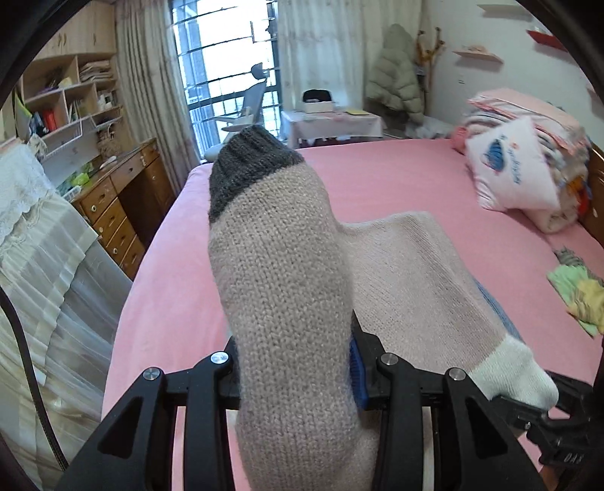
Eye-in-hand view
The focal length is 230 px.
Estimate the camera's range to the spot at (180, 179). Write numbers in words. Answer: One thousand eight hundred forty-nine millimetres
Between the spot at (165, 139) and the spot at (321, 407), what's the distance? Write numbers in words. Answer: Two thousand one hundred ninety-four millimetres
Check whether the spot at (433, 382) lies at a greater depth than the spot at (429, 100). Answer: No
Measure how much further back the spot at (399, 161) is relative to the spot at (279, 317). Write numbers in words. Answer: Nine hundred forty-two millimetres
